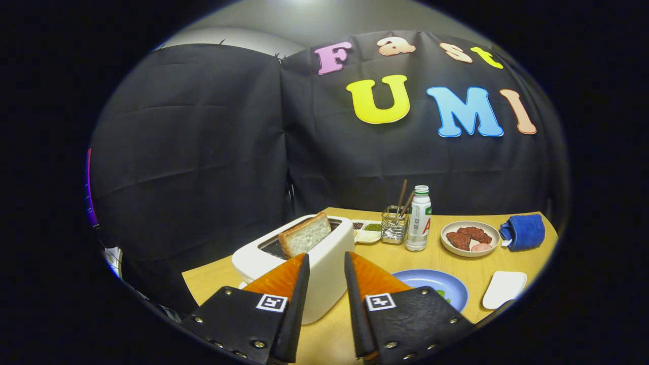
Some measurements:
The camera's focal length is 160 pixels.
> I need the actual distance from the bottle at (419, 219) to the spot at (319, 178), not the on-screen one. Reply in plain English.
It's about 62.9 centimetres.
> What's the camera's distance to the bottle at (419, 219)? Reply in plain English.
That's 36.5 centimetres.
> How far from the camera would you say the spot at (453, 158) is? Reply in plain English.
It's roughly 57.2 centimetres from the lens.
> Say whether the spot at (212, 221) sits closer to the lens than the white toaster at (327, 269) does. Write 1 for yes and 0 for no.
0
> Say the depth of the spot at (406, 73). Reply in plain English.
Close to 57.3 centimetres.
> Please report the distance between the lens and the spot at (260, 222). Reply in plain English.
The depth is 83.4 centimetres.
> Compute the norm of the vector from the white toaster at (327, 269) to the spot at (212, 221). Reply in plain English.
Straight line: 69.7 centimetres.
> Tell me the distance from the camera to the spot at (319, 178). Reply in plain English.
About 90.9 centimetres.
